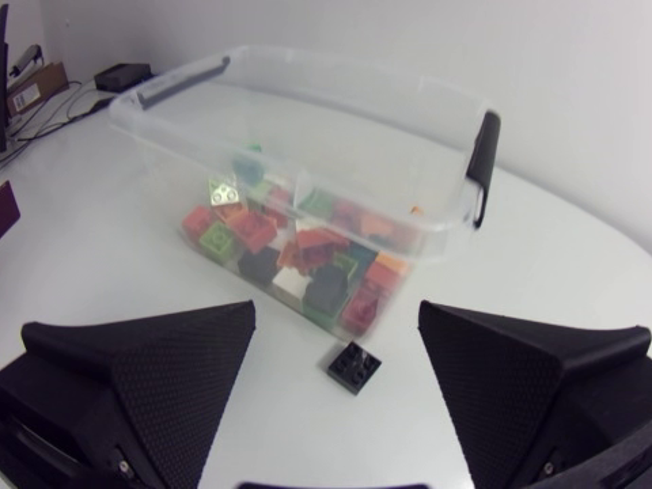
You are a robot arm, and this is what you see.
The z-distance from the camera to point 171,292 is 28.9 centimetres.
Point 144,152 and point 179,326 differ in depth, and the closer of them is point 179,326.
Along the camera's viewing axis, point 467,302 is 29.4 centimetres out.
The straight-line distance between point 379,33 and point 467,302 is 44.0 centimetres.
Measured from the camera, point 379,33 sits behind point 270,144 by 7.2 centimetres.
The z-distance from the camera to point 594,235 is 36.7 centimetres.
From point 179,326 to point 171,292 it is 25.7 centimetres.
